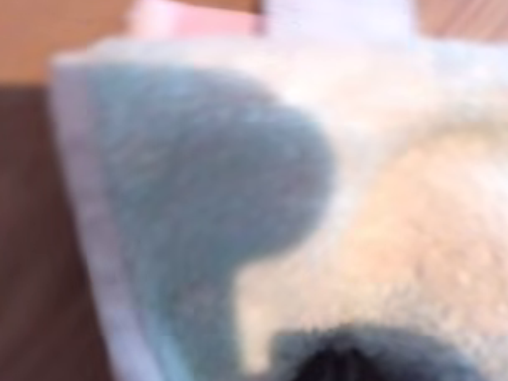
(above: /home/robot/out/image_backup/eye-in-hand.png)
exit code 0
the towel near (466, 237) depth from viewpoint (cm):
13
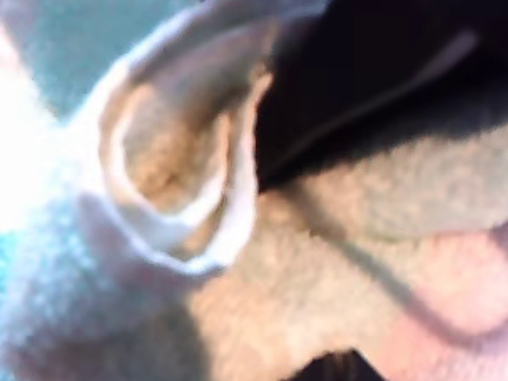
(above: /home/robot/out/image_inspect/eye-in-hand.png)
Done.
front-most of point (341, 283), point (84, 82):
point (341, 283)
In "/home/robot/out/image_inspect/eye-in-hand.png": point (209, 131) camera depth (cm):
12
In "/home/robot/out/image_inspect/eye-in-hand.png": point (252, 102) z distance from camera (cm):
12
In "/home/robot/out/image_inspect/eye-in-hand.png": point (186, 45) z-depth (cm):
11
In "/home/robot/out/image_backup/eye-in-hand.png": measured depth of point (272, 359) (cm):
12
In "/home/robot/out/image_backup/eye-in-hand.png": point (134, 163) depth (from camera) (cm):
13
